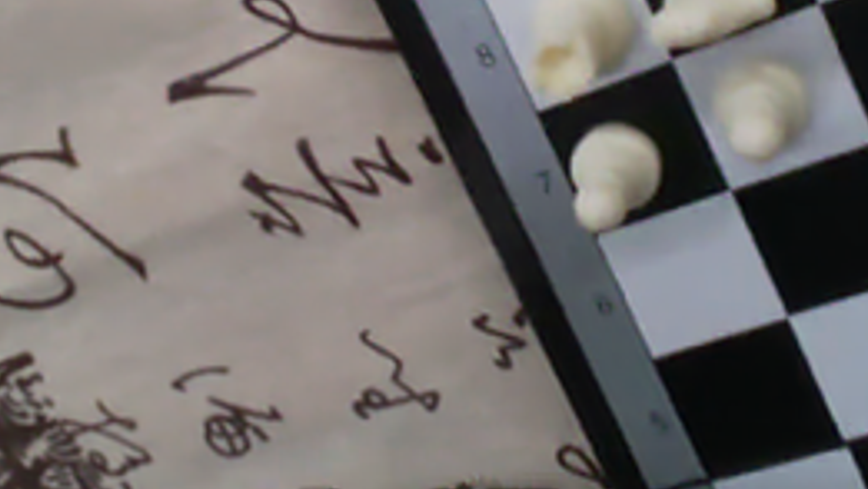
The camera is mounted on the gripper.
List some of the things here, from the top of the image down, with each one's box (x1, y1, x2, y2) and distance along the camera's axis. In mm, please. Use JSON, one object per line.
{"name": "white chess piece", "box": [712, 60, 811, 160], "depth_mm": 208}
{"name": "white chess piece", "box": [569, 123, 662, 233], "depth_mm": 220}

